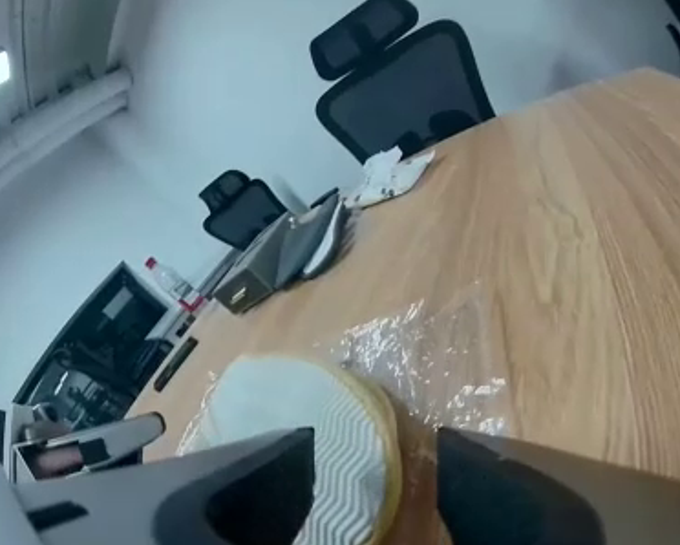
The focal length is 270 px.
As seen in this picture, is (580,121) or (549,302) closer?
(549,302)

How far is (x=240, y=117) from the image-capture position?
5.544ft

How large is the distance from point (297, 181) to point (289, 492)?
6.351 ft

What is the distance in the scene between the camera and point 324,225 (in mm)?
488

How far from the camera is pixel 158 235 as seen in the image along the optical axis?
2.490 meters

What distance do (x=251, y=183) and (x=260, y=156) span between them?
0.239 meters

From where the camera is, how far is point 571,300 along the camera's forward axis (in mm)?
123

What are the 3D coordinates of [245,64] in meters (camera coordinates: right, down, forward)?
(-0.570, -1.222, 1.422)

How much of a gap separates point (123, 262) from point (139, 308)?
46.8 cm

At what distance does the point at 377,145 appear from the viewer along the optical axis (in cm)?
87.8

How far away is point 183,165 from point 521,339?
266.4 centimetres

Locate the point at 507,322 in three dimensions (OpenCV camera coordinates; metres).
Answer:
(0.099, 0.029, 0.144)

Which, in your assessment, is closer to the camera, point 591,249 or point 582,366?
point 582,366

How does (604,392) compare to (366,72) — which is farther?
(366,72)

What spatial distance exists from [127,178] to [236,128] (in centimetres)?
151.7

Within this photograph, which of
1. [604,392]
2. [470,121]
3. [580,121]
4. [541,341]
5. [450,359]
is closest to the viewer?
[604,392]

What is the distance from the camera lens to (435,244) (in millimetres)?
263

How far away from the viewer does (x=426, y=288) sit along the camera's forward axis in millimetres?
221

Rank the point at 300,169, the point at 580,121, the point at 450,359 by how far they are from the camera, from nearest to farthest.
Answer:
the point at 450,359 < the point at 580,121 < the point at 300,169

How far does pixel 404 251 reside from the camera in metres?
0.293

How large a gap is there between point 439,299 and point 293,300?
0.809 feet

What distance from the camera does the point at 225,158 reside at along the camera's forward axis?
196.4 centimetres

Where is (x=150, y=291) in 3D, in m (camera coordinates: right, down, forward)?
(-1.837, 0.153, 2.440)
